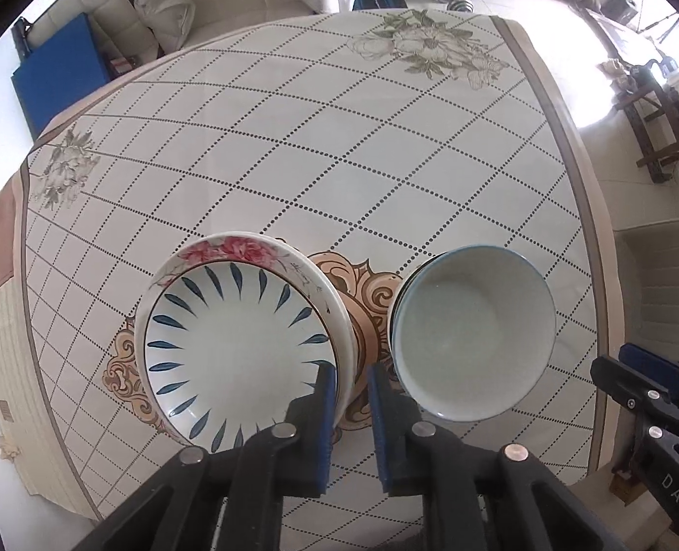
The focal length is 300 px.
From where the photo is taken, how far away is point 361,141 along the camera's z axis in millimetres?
271

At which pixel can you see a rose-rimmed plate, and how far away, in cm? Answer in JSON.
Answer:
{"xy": [228, 248], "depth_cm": 23.1}

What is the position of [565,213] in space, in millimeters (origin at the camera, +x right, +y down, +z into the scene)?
(247, -72, 260)

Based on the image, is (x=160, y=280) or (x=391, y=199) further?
(x=391, y=199)

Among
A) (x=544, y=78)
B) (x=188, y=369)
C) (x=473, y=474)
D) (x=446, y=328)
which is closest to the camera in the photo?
(x=473, y=474)

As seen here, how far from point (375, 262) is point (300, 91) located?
19.8 centimetres

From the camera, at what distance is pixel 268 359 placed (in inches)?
9.62

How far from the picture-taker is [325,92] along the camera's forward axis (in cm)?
27.5

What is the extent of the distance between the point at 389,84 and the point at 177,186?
9.72 inches

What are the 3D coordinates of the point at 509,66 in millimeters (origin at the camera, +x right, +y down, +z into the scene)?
(210, -271, 269)

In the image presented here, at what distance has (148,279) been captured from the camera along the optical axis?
0.274m

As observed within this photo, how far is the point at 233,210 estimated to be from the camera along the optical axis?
0.895ft

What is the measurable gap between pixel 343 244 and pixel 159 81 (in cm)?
33.6

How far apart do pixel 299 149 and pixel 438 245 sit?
16.1 cm

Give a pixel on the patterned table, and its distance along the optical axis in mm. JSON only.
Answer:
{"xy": [346, 154], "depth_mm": 271}

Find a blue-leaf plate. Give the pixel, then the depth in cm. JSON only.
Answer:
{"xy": [237, 346], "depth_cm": 24.7}

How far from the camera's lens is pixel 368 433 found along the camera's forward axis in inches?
10.21

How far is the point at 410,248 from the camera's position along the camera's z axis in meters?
0.266

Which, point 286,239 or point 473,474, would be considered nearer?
point 473,474

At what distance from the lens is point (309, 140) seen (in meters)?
0.273
